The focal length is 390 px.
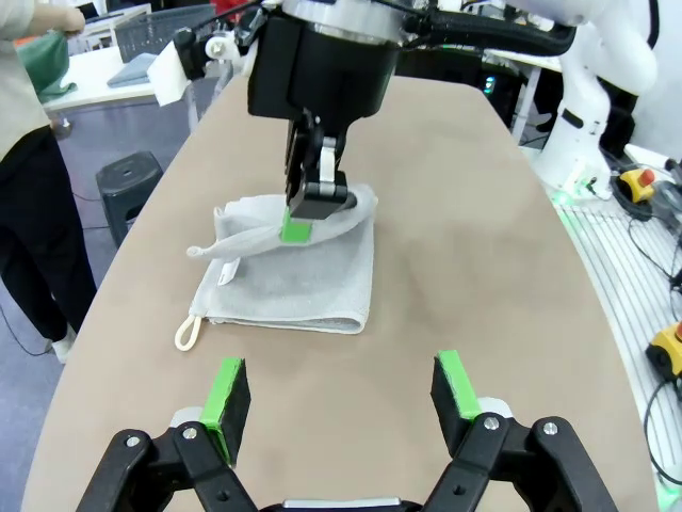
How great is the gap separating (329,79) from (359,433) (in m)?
0.264

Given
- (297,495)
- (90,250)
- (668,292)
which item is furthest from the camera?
(90,250)

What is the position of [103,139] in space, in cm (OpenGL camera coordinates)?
(-176.3, 92.7, -242.2)

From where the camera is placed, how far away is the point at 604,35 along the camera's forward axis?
0.516 meters

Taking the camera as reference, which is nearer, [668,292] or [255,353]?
[255,353]

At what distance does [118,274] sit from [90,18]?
14.014ft

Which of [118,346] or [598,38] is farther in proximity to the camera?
[598,38]

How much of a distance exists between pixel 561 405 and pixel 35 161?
0.986 m

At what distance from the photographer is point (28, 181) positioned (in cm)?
62.4

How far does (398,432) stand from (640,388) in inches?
18.50

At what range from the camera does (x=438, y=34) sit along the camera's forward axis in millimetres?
192

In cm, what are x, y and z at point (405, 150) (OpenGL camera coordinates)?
(10.7, 18.1, -60.3)

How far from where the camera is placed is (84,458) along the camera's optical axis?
256mm

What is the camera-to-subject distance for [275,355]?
346 millimetres

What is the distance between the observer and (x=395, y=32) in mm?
194

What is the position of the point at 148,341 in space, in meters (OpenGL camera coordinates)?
(-0.188, -0.078, -0.346)

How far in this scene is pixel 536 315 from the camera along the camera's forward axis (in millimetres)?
387

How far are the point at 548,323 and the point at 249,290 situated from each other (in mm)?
325

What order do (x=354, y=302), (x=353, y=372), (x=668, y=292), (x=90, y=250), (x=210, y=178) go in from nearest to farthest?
1. (x=353, y=372)
2. (x=354, y=302)
3. (x=210, y=178)
4. (x=668, y=292)
5. (x=90, y=250)

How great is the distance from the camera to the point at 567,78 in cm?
67.1

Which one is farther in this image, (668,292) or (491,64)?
(491,64)

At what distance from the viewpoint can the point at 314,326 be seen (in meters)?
0.369

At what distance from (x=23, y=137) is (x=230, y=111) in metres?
0.460
